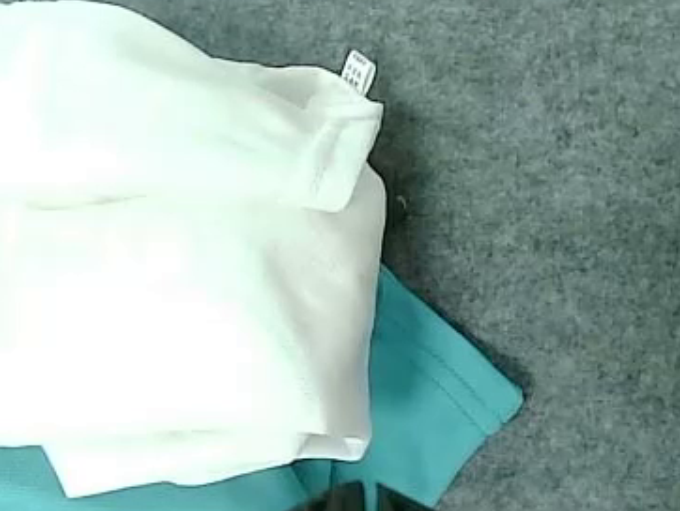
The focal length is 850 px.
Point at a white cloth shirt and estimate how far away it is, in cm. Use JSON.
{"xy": [98, 235], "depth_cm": 20.5}
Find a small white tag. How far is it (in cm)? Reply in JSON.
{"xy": [361, 70], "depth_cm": 25.7}
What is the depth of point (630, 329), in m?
0.264
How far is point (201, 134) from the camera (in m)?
0.207
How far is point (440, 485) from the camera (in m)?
0.262
